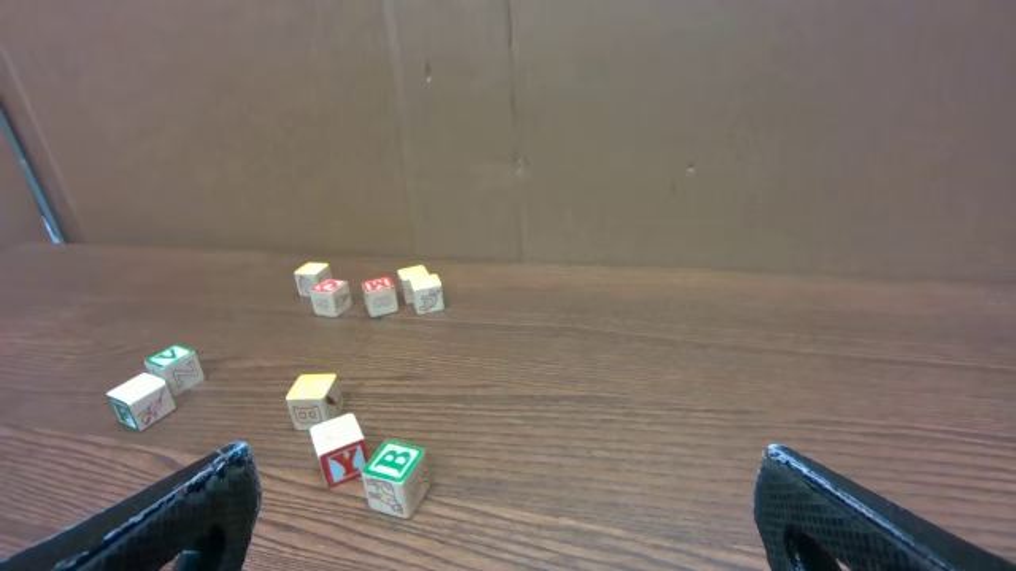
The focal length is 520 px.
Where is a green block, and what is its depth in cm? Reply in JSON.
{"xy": [392, 462], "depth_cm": 31.5}
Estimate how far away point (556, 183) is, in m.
0.60
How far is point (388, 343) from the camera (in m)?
0.50
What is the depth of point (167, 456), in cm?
37.6
